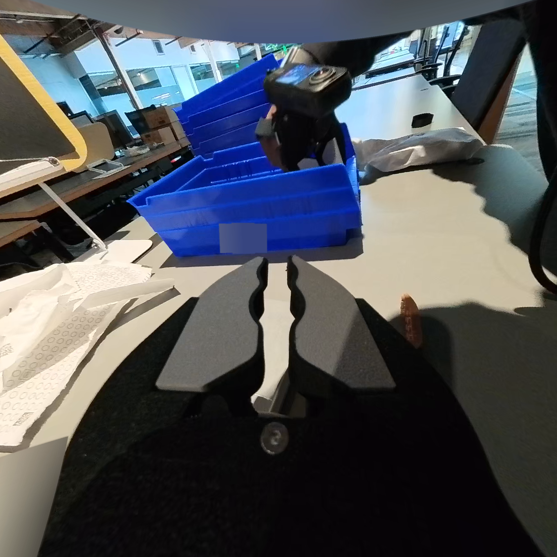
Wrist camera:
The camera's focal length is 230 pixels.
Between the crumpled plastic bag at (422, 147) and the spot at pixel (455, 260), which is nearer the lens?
spot at pixel (455, 260)
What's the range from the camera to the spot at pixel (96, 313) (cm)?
26.4
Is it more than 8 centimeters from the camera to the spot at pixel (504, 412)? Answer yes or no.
yes
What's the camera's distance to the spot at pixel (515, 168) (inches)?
13.6
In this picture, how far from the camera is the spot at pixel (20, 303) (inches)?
10.0
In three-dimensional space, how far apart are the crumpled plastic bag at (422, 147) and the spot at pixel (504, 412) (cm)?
41.7
